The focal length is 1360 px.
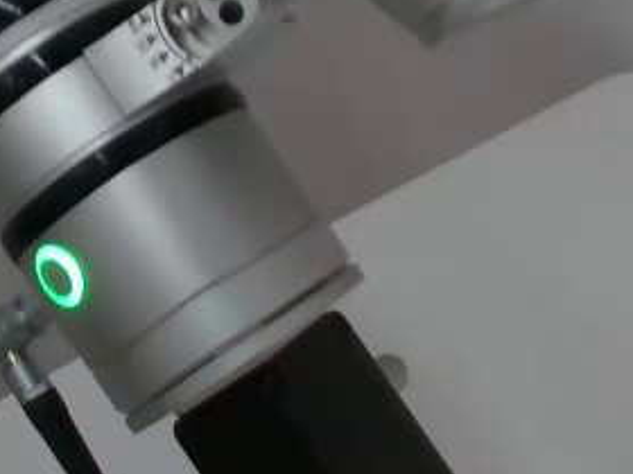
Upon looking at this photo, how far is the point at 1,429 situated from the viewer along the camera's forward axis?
0.75 meters

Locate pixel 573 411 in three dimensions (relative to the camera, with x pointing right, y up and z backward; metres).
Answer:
(0.108, -0.074, -0.594)

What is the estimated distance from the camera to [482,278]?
709 millimetres

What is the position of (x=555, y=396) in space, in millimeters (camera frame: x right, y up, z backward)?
(102, -69, -607)

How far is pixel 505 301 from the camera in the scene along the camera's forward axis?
68.3cm

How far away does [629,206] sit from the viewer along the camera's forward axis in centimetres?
71.7

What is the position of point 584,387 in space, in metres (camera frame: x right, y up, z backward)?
(0.114, -0.065, -0.604)

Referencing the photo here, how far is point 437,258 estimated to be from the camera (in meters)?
0.74

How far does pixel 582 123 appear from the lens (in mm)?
817

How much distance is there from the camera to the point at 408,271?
0.74 metres

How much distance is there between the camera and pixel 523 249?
0.72 metres

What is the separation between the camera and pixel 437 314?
0.69 meters
